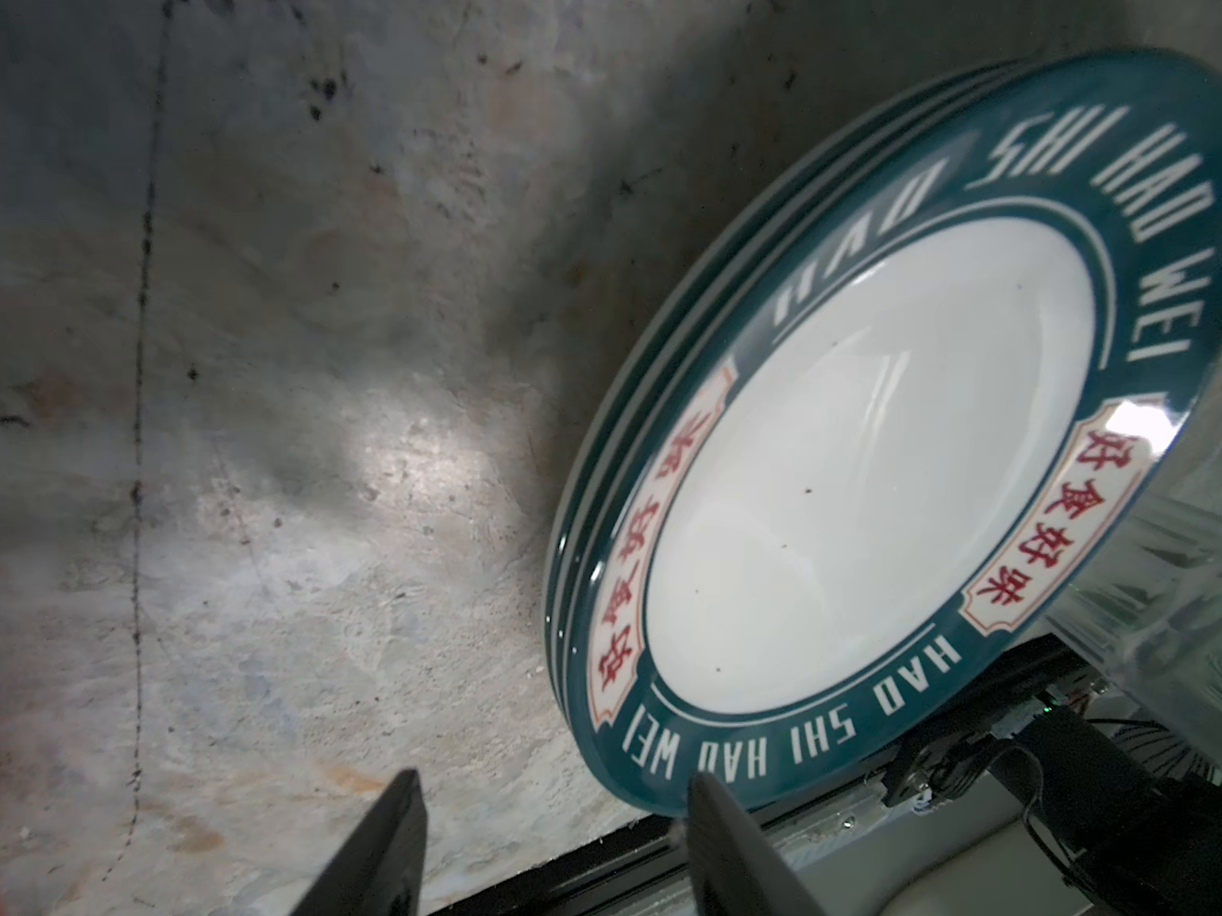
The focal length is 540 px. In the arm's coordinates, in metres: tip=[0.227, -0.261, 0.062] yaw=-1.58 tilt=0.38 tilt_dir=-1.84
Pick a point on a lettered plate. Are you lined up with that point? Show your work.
Lettered plate: at (902, 431)
Where the gripper would land: (470, 586)
Offset right in the picture ~ 0.117 m
Offset up in the picture ~ 0.029 m
Picture right, in the arm's axes = (cos(yaw), sin(yaw)) = (cos(-1.58), sin(-1.58)) = (-0.009, -1.000)
Picture up, in the arm's axes = (-sin(yaw), cos(yaw)) = (1.000, -0.009)
Move = offset right * picture right + offset up * picture up = 0.117 * (-0.009, -1.000) + 0.029 * (1.000, -0.009) = (0.028, -0.117) m
New position = tip + move = (0.227, -0.261) + (0.028, -0.117) = (0.255, -0.378) m
Distance to move = sqrt(0.028**2 + (-0.117)**2) = 0.120 m
Lined up (within 0.02 m)? 0.120 >= 0.02, so no
